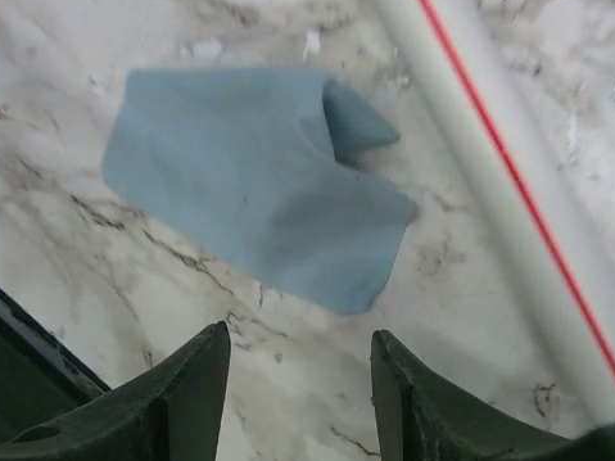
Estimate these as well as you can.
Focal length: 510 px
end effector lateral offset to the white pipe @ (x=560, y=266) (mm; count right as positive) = 72
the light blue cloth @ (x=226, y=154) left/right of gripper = left
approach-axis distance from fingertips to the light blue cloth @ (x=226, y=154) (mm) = 80
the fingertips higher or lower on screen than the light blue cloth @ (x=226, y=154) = lower
